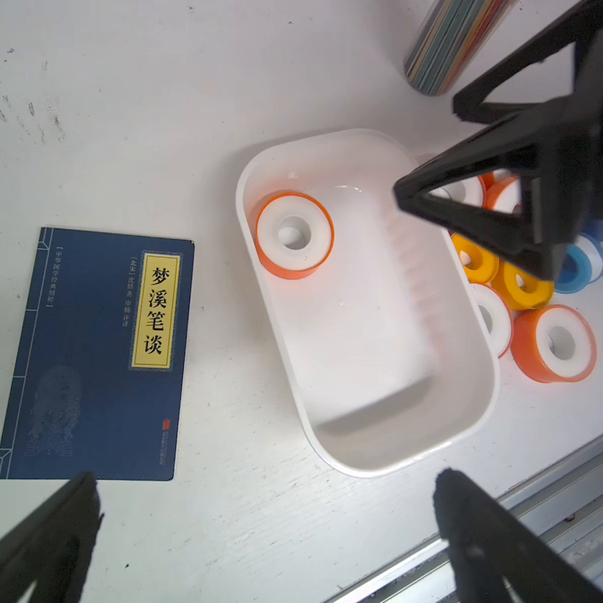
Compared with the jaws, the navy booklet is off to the left.
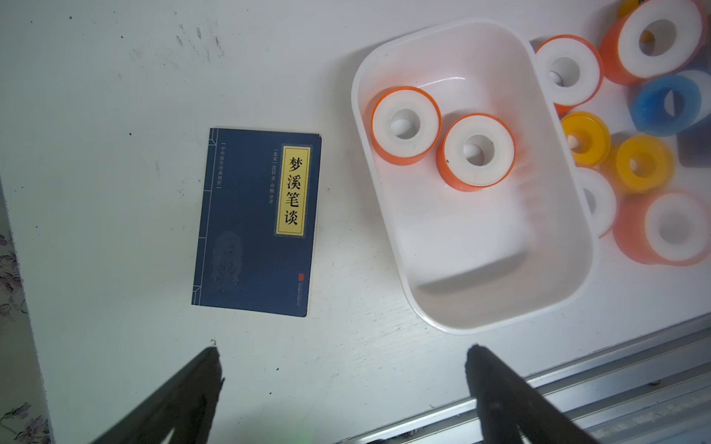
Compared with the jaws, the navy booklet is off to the left.
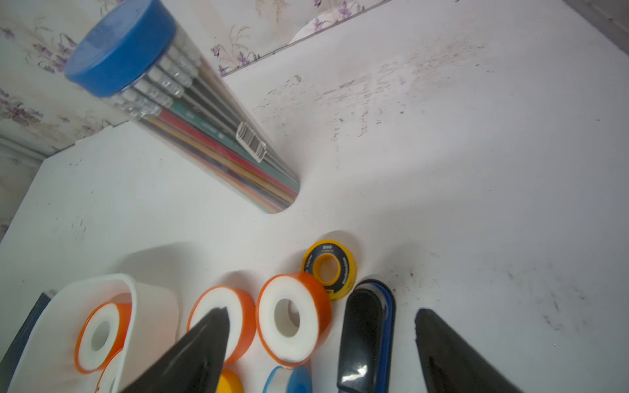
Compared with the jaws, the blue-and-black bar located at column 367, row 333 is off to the right.
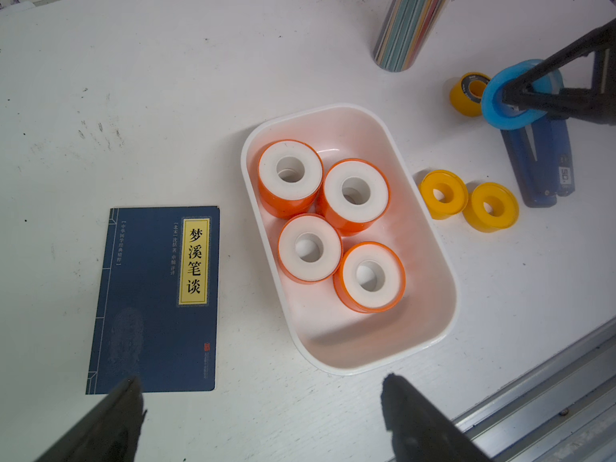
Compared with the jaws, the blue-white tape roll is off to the right.
